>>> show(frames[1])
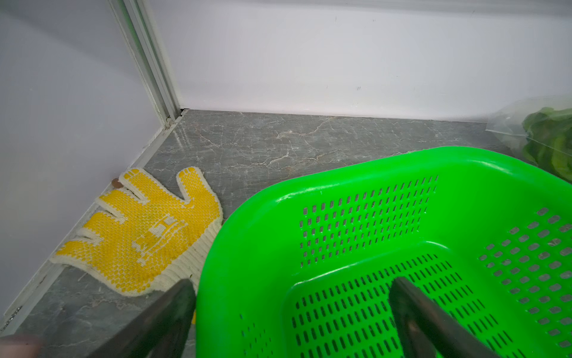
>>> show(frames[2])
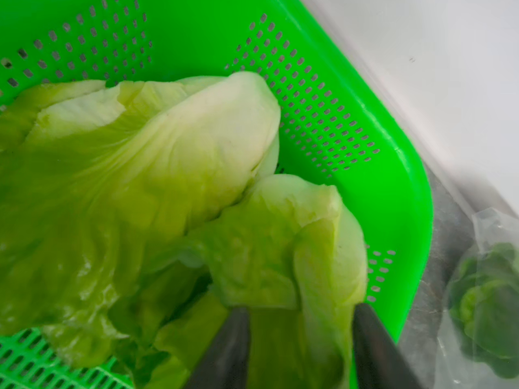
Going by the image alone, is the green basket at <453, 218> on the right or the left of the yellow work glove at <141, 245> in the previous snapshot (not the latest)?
right

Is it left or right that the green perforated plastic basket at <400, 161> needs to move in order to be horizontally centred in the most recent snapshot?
left

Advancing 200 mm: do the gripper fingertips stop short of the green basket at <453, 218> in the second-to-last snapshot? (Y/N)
N.

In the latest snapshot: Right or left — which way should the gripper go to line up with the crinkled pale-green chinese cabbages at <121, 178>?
left

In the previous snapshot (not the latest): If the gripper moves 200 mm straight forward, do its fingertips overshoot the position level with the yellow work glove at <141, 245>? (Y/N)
Y.

